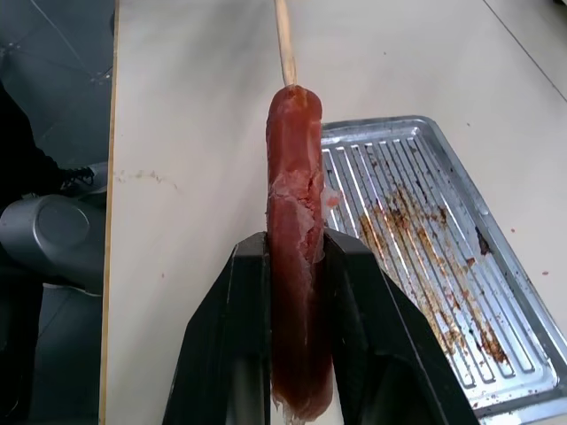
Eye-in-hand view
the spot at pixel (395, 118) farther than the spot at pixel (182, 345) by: 22.9 cm.
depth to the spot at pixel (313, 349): 7.8 cm.
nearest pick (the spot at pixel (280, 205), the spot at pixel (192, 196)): The spot at pixel (280, 205).
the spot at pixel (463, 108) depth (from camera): 31.3 cm.
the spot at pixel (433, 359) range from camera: 5.8 cm.
